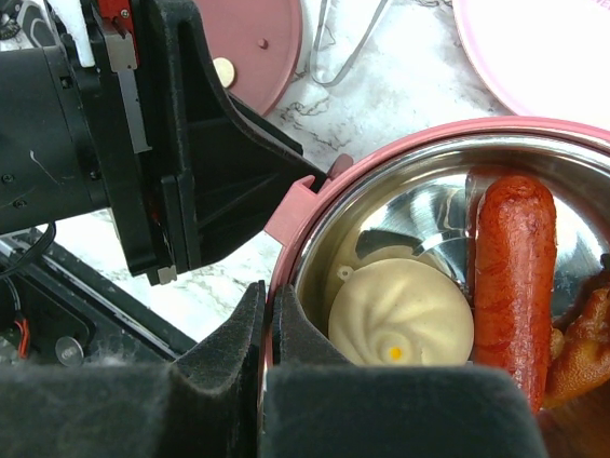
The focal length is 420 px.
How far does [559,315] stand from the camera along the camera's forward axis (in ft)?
0.55

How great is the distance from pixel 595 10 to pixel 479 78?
0.07 meters

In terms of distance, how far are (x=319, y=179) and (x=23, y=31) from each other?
0.31 m

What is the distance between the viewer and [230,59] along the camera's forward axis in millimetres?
295

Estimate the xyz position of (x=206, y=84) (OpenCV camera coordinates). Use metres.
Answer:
(-0.030, -0.044, 0.129)

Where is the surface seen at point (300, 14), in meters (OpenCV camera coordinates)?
(-0.003, -0.136, 0.271)

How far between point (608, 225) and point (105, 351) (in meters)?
0.38

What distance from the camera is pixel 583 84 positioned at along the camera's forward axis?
24.7 cm

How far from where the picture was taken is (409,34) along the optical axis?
0.27m

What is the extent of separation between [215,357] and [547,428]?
0.16m

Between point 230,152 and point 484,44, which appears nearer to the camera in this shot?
point 230,152

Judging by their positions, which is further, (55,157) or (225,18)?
(225,18)

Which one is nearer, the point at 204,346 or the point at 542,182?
the point at 204,346

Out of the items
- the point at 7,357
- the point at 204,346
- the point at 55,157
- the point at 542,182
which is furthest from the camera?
the point at 7,357

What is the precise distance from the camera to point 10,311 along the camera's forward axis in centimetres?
37.0

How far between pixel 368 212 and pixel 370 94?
0.14 metres

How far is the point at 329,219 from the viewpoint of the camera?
5.69 inches

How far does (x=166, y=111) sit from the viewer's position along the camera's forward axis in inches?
5.06

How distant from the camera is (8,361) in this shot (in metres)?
0.40

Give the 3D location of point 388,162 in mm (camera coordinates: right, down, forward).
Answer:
(27, -22, 139)

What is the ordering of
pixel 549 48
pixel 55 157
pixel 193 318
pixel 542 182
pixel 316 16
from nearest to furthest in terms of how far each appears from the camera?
pixel 55 157 < pixel 542 182 < pixel 549 48 < pixel 316 16 < pixel 193 318

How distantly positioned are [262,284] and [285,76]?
0.18 meters

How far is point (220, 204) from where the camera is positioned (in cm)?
16.7
